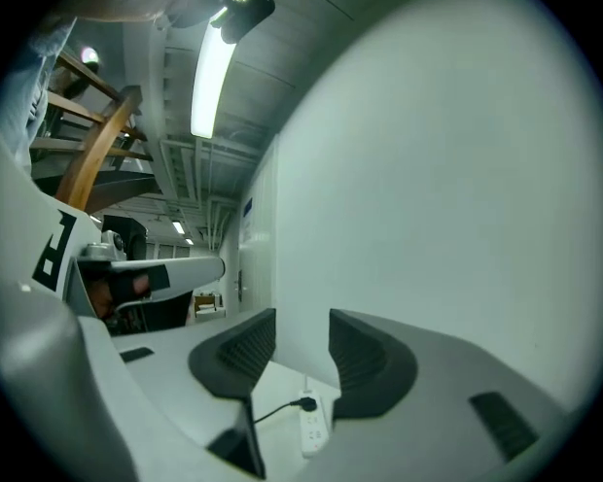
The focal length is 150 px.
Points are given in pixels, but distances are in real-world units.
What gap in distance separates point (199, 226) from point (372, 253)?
11.044 feet

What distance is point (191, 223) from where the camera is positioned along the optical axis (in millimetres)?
2563

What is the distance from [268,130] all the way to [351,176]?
1.115 meters

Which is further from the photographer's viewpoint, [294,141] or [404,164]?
[294,141]

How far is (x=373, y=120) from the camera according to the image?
30.1 cm

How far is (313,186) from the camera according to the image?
1.656ft

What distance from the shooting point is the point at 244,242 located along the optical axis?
1263 millimetres

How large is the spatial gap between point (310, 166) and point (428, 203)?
42.9cm

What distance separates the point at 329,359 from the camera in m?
0.389

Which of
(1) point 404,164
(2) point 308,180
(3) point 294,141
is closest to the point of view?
(1) point 404,164

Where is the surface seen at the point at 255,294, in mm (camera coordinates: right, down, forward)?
(-315, 368, 952)

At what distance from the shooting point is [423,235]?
8.73 inches

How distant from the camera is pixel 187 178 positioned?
1.384 m

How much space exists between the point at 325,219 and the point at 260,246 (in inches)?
22.91

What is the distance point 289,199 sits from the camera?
2.125ft

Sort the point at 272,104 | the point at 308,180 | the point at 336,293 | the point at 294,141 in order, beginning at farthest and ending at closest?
the point at 272,104 → the point at 294,141 → the point at 308,180 → the point at 336,293

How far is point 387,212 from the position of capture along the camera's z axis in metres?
0.283

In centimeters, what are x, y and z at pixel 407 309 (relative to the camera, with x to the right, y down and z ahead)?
(20.2, 13.2, 23.4)

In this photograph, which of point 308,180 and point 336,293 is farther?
point 308,180

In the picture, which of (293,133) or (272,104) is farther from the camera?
(272,104)

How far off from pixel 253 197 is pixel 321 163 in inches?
32.80

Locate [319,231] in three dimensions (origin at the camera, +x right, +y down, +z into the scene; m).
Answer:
(0.057, -0.029, 0.465)

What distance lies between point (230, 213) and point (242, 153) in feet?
3.733
